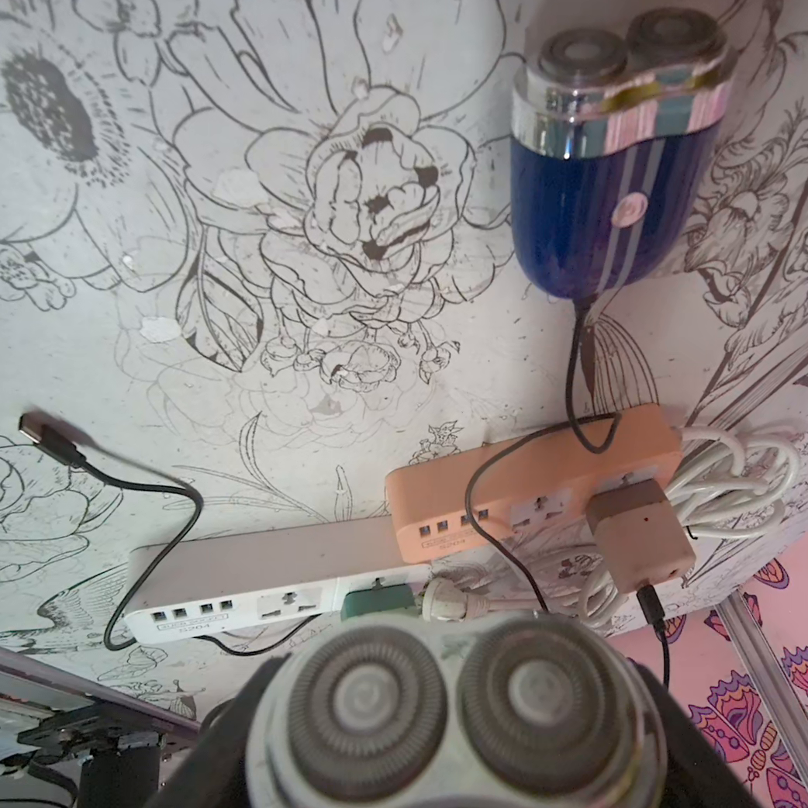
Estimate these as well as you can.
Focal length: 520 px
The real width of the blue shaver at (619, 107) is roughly 5.3 centimeters.
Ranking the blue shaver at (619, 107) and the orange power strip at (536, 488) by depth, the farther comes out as the orange power strip.
